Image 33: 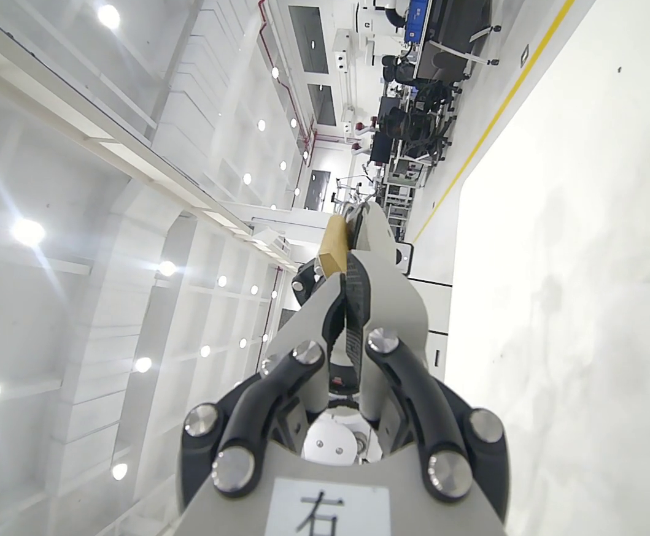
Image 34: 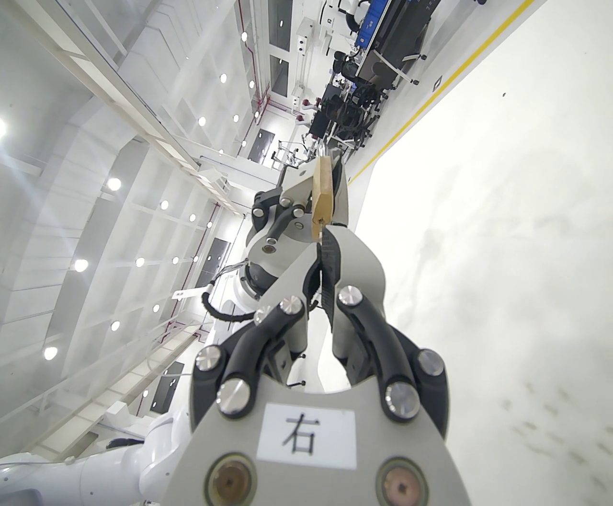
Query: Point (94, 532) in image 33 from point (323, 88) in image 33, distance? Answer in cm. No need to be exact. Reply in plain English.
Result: Somewhere around 795 cm.
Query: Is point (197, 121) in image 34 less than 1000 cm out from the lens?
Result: yes
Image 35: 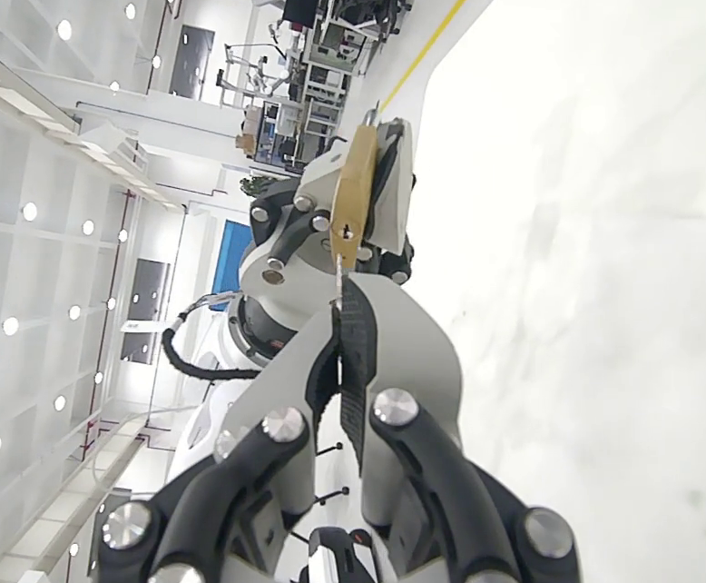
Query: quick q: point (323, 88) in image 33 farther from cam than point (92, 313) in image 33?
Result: yes
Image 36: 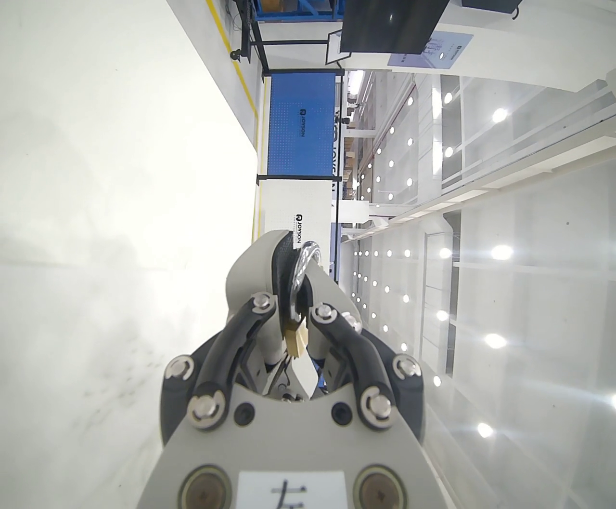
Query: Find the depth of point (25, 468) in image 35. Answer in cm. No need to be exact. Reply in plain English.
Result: Depth: 474 cm.
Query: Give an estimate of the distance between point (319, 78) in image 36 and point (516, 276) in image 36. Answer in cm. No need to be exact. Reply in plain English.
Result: About 653 cm, straight-line.
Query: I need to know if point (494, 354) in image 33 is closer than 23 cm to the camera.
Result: no
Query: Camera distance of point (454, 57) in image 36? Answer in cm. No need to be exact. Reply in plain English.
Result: 260 cm, roughly.
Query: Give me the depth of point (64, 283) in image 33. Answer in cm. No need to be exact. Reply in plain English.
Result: Roughly 289 cm from the viewpoint.
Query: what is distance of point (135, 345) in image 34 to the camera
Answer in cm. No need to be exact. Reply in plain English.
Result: Looks like 475 cm.
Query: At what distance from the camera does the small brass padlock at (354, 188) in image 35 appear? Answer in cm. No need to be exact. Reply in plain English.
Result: That's 16 cm.
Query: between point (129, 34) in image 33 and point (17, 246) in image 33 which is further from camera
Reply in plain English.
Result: Point (129, 34) in image 33, I'd say.
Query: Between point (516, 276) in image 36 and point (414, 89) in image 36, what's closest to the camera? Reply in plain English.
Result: Point (516, 276) in image 36 is the nearer one.
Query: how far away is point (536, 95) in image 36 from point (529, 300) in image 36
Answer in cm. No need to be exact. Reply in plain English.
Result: Straight line: 460 cm.
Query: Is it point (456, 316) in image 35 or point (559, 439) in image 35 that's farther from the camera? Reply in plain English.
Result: Farther: point (456, 316) in image 35
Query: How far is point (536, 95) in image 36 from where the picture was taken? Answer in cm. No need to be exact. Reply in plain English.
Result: It's 433 cm away.
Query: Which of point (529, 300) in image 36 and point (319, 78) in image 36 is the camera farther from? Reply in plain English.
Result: It would be point (529, 300) in image 36.
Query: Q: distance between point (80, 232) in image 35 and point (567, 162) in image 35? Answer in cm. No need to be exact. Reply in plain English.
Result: I'd say 623 cm.
